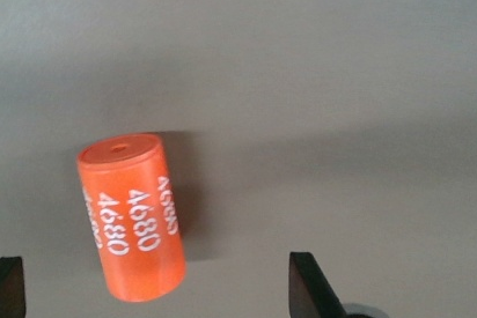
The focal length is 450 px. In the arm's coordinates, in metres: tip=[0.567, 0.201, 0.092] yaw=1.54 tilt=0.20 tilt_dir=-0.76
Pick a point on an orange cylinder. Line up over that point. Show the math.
Orange cylinder: pixel (133, 216)
Going straight down, the gripper lands at: (193, 161)
Offset right in the picture ≈ -0.025 m
Offset up in the picture ≈ -0.012 m
Picture right, in the arm's axes = (cos(yaw), sin(yaw)) = (cos(1.54), sin(1.54)) = (0.031, 1.000)
Picture up, in the arm's axes = (-sin(yaw), cos(yaw)) = (-1.000, 0.031)
Move = offset right * picture right + offset up * picture up = -0.025 * (0.031, 1.000) + (-0.012) * (-1.000, 0.031) = (0.011, -0.025) m
New position = tip + move = (0.567, 0.201) + (0.011, -0.025) = (0.578, 0.176) m
Distance to move = sqrt(0.011^2 + (-0.025)^2) = 0.027 m
Lined up before moving (within 0.02 m)? 0.027 >= 0.02, so no
